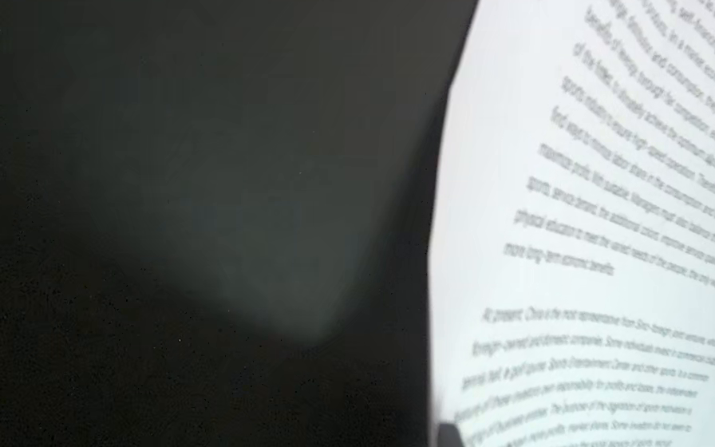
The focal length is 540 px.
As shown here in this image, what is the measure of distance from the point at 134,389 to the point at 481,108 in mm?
57

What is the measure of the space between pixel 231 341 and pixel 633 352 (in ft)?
0.417

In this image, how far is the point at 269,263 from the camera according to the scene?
6.7 centimetres

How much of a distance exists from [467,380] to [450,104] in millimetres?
52

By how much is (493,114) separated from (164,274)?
53mm

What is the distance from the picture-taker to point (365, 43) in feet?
0.208

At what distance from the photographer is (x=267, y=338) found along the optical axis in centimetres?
7.1

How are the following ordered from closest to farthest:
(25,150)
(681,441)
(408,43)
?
(25,150), (408,43), (681,441)

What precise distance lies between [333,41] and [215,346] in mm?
35

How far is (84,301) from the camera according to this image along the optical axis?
0.055 metres

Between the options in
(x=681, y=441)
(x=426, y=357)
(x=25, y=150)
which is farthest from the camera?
(x=681, y=441)

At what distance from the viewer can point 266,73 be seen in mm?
57

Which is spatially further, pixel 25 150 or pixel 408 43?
pixel 408 43

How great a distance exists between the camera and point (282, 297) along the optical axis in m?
0.070

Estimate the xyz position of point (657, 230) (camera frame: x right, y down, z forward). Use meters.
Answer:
(0.081, 0.002, 0.136)

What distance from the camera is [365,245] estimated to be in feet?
0.250

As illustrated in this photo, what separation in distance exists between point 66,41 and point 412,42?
0.039 metres

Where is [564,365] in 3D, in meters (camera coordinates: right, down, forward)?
(0.050, 0.031, 0.128)

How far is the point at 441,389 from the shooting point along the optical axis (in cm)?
10.0

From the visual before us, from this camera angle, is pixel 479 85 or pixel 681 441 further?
pixel 681 441

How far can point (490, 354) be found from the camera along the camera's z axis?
0.350ft

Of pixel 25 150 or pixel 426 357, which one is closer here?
pixel 25 150

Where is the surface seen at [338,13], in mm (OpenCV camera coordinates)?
(-2, -22, 60)
